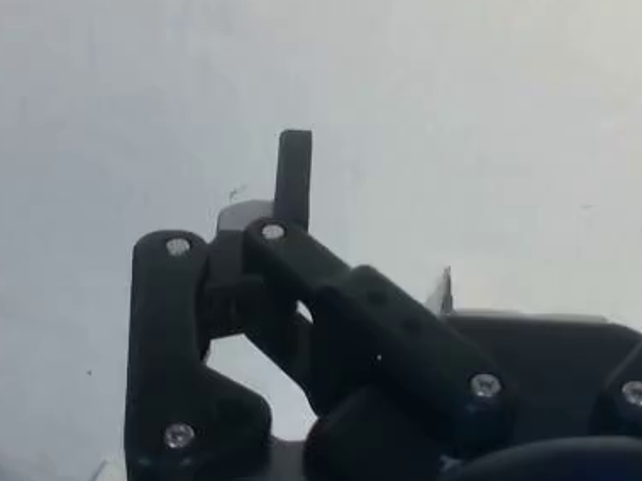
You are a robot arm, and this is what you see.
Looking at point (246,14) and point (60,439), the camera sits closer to point (246,14).
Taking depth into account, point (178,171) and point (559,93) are 9.5in apart.
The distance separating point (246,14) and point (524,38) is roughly 6.2in.
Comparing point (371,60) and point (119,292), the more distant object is point (119,292).
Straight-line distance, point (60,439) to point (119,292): 7.0in.
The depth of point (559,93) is 24.1in.
